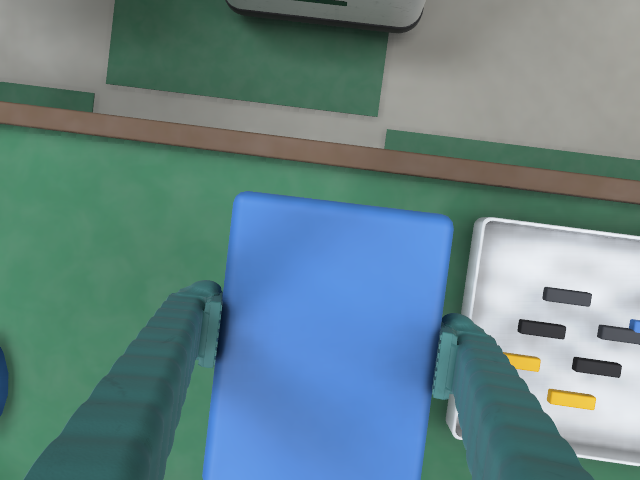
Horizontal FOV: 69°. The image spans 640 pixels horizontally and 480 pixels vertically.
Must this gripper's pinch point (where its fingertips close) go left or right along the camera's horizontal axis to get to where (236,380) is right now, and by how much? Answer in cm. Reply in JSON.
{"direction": "left", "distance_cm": 5.3}

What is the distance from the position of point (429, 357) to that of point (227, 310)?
119mm

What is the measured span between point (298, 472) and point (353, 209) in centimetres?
15.6

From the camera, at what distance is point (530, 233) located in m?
0.518

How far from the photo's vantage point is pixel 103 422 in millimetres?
111

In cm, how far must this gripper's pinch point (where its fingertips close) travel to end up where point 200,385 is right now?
30.8

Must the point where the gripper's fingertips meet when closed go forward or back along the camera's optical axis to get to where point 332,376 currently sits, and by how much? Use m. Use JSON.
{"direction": "back", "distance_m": 0.028}

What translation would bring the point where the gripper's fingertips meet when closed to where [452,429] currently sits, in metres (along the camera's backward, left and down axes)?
(-0.203, -0.137, 0.142)

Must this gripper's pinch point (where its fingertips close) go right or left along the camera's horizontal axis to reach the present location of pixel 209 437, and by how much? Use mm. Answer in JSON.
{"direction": "left", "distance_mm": 70}

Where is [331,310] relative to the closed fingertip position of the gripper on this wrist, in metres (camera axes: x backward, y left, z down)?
(0.029, -0.002, -0.020)

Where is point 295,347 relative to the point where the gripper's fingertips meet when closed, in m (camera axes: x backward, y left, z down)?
(0.027, 0.019, 0.002)

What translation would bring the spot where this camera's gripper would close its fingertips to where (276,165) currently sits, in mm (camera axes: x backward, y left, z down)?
(-235, 54, -145)

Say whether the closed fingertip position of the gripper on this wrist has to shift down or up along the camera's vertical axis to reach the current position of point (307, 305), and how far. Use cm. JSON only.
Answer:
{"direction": "up", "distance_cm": 2.3}

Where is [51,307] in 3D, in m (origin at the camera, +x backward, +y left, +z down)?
(-0.550, 0.316, 0.079)

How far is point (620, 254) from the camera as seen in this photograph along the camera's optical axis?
0.515m

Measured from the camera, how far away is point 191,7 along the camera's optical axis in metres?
1.300

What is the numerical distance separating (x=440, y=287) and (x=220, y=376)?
137 millimetres

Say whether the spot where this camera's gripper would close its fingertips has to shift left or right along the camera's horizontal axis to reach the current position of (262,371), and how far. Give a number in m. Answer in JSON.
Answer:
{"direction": "left", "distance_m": 0.038}

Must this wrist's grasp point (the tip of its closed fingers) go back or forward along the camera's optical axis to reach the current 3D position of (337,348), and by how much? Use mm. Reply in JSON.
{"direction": "back", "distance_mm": 28}

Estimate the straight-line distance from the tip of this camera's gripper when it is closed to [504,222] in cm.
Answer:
28.1
